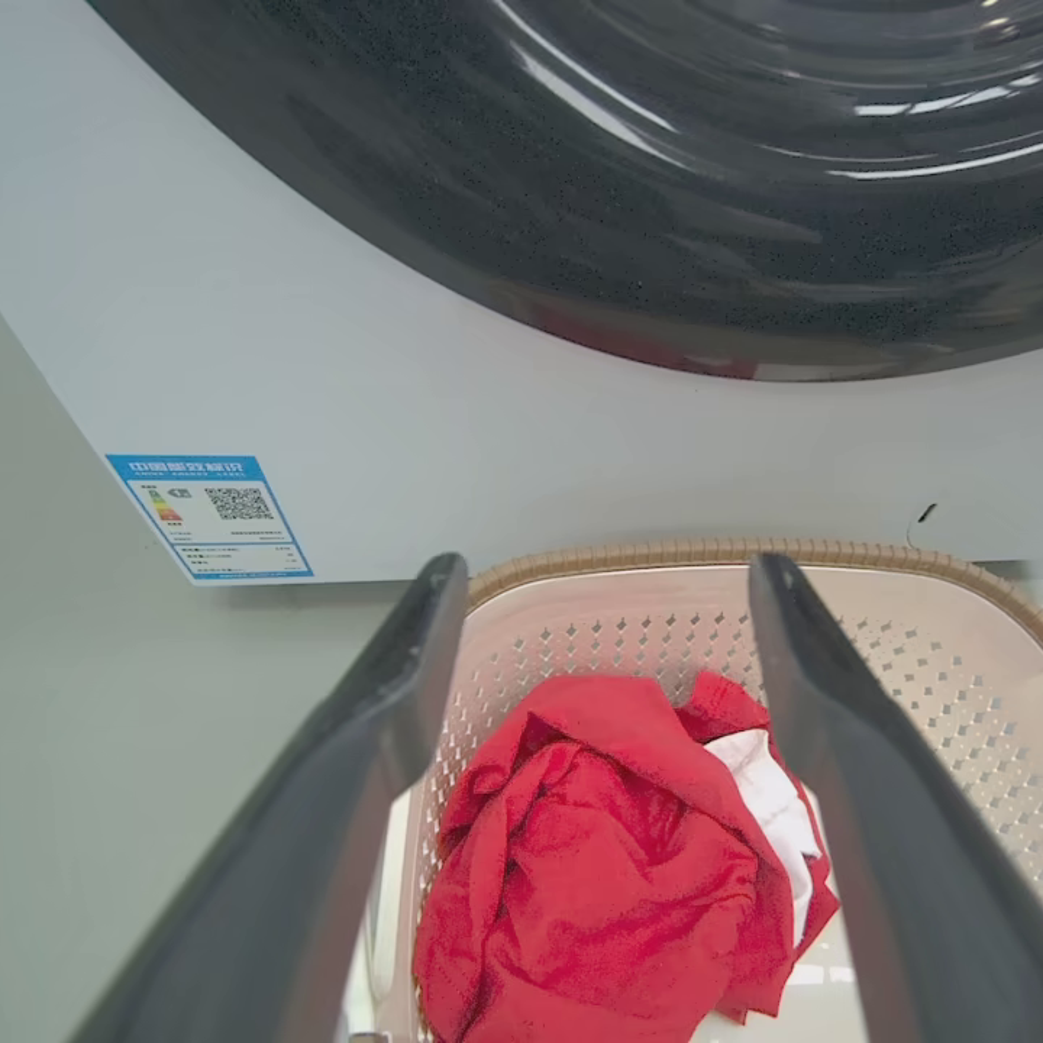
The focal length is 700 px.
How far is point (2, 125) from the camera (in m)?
0.21
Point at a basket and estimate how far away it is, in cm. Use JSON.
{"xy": [619, 610], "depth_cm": 33.0}
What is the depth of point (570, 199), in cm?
20.7
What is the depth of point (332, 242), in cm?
24.2
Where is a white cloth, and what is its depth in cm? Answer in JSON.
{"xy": [759, 777], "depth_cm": 32.7}
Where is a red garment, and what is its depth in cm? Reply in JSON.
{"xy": [606, 910], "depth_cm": 25.8}
